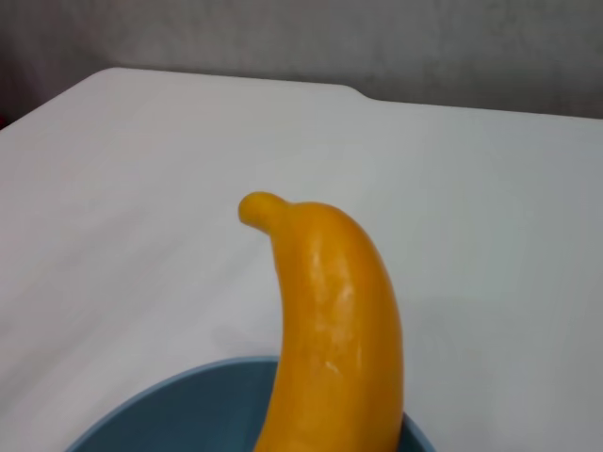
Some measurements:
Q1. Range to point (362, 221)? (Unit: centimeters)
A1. 40 cm

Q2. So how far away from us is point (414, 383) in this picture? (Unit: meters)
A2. 0.28 m

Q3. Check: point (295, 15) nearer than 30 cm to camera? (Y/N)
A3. N

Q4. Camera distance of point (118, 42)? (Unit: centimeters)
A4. 76 cm

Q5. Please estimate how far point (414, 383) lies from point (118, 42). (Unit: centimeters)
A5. 65 cm

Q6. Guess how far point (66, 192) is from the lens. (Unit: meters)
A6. 0.53 m

